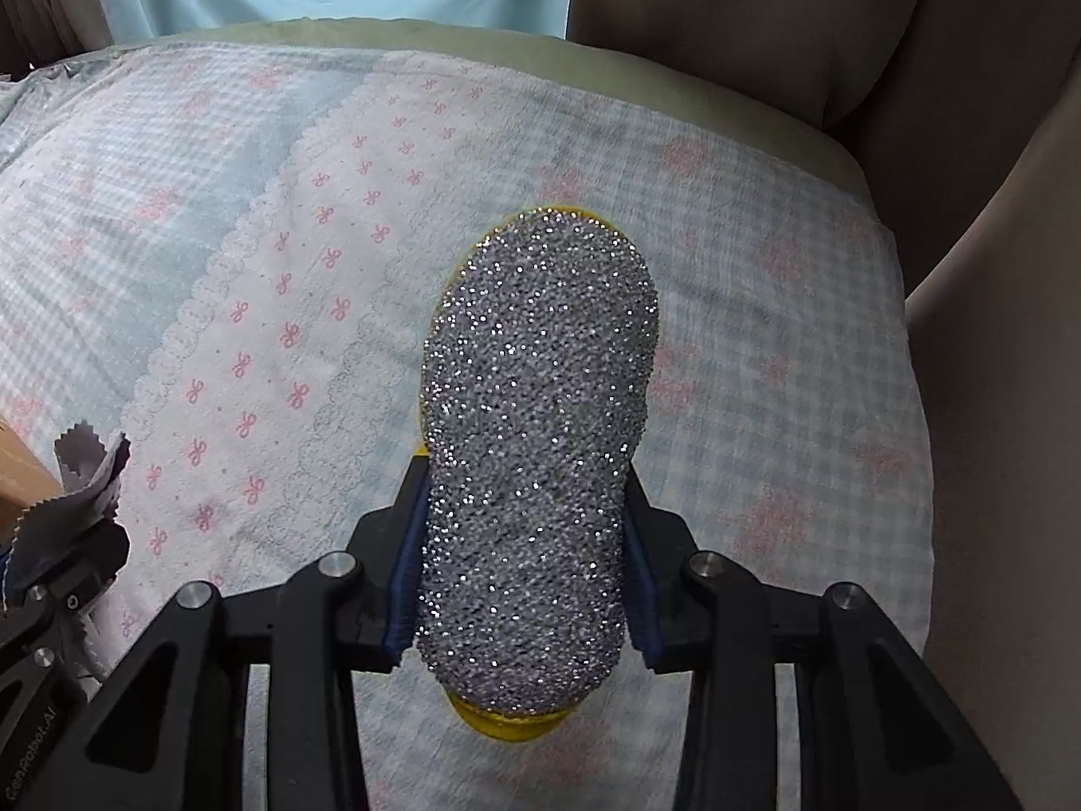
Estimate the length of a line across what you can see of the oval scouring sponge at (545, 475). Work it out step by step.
Real span ≈ 4.1 cm
Edge pixels: (429, 462), (625, 485)
Span in pixels = √((625 − 429)² + (485 − 462)²) = 197 px
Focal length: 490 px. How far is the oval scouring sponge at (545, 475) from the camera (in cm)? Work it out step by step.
Depth = focal length × real span / span in pixels = 490 × 4.1 / 197 = 10.2 cm
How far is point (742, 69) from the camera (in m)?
0.455
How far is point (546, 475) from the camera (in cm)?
9.3
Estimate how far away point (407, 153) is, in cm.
36.8
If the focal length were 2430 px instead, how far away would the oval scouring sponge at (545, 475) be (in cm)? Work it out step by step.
Depth = focal length × real span / span in pixels = 2430 × 4.1 / 197 = 50.6 cm
